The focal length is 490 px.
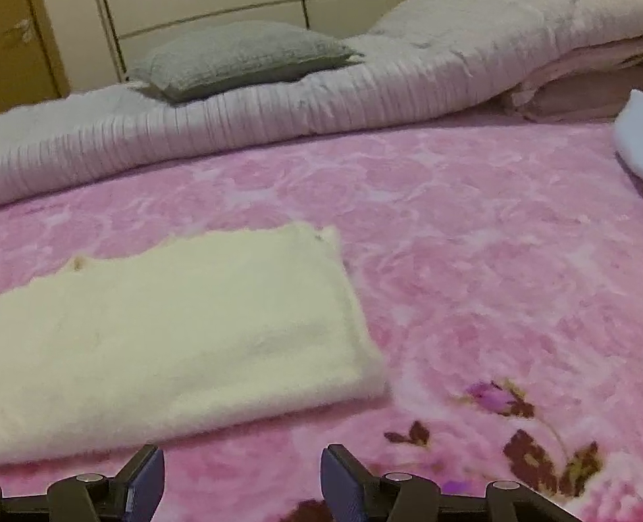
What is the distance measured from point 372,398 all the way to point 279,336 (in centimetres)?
8.5

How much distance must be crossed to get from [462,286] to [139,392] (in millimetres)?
302

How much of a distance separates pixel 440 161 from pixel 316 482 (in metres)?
0.58

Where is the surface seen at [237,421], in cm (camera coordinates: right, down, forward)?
(-5.7, 11.0, 32.2)

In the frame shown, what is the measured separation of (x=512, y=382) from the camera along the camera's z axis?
336mm

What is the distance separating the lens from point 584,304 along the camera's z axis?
1.347 feet

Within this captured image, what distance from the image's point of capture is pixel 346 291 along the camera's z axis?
388 millimetres

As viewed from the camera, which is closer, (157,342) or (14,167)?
(157,342)

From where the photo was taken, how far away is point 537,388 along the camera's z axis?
0.33 metres

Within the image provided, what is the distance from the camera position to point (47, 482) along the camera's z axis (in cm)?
28.6

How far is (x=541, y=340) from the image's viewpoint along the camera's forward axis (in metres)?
0.37

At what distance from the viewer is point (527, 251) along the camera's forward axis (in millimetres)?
504

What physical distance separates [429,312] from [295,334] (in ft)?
0.41

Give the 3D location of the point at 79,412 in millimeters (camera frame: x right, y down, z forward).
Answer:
(-173, 107, 313)

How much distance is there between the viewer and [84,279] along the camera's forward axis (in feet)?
1.62

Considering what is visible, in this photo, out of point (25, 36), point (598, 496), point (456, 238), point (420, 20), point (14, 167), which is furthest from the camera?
point (25, 36)

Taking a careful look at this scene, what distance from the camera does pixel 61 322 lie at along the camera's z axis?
41.2cm

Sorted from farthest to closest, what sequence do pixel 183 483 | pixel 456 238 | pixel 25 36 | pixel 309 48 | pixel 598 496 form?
pixel 25 36 → pixel 309 48 → pixel 456 238 → pixel 183 483 → pixel 598 496

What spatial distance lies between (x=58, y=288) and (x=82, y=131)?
1.626 ft

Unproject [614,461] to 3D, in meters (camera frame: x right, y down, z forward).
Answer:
(0.195, 0.117, 0.259)

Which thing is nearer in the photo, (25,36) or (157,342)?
(157,342)

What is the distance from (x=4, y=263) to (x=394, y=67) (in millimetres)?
755

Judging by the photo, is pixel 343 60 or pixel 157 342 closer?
pixel 157 342
